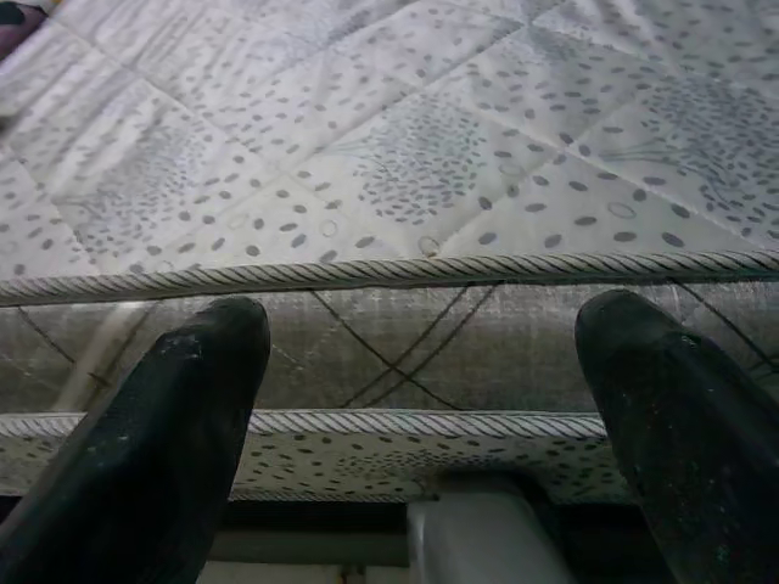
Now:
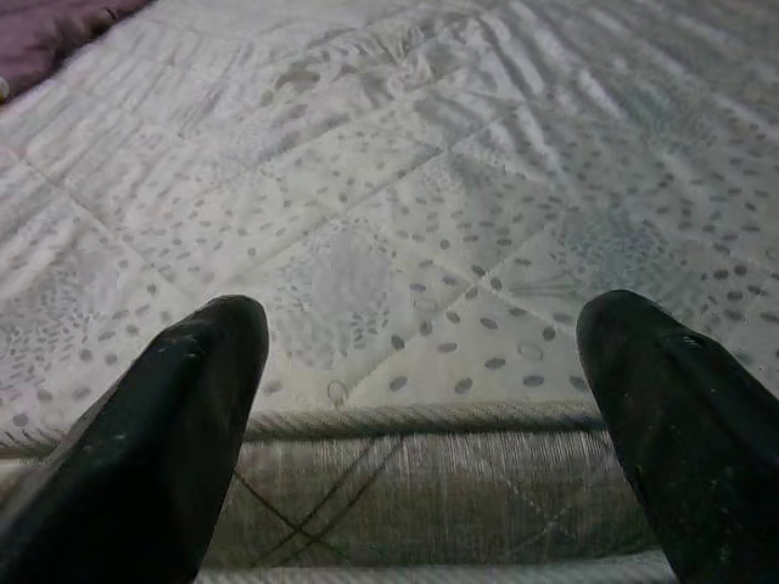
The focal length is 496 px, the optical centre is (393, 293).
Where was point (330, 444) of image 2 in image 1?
[424, 290]
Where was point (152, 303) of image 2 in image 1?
[241, 172]
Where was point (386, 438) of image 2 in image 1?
[478, 286]
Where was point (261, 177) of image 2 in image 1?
[334, 55]
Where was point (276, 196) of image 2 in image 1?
[352, 73]
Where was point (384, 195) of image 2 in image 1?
[463, 69]
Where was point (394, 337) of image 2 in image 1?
[482, 198]
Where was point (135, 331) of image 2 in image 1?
[228, 197]
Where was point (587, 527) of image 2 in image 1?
hidden
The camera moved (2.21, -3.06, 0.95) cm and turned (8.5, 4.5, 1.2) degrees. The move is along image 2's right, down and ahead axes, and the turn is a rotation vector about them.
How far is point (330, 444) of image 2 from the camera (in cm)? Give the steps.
Same point in image 1: (424, 290)
Lens distortion: small
Corrected for the turn = (424, 290) rotated by (-8.5, -4.5, -1.2) degrees = (386, 364)
Disparity in y = 364 - 444 = -80 px
Pixels from centre = 364 - 293 = 71 px
Depth = (focal length * move down - pixels from centre * move ahead) / disparity = (496 * (-3.06) - 71 * 0.95) / (-80) = (-1517.76 - 67.45) / (-80) = -1585.21 / (-80) = 19.8 cm
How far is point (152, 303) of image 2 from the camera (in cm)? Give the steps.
Same point in image 1: (241, 172)
Lens distortion: small
Corrected for the turn = (241, 172) rotated by (-8.5, -4.5, -1.2) degrees = (200, 249)
Disparity in y = 249 - 303 = -54 px
Pixels from centre = 249 - 293 = -44 px
Depth = (focal length * move down - pixels from centre * move ahead) / disparity = (496 * (-3.06) - (-44) * 0.95) / (-54) = (-1517.76 - (-41.8)) / (-54) = -1475.96 / (-54) = 27.3 cm
